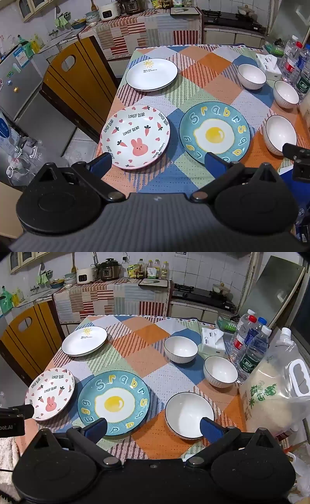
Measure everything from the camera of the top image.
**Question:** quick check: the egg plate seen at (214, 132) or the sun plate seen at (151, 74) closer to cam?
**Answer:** the egg plate

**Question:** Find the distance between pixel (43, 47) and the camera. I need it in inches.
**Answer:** 59.6in

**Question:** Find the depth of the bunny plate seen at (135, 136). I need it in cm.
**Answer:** 41.4cm

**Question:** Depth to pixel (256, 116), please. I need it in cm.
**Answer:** 39.3cm

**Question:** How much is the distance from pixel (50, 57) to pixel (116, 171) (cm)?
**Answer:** 208.0cm

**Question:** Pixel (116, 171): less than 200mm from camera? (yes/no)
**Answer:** no

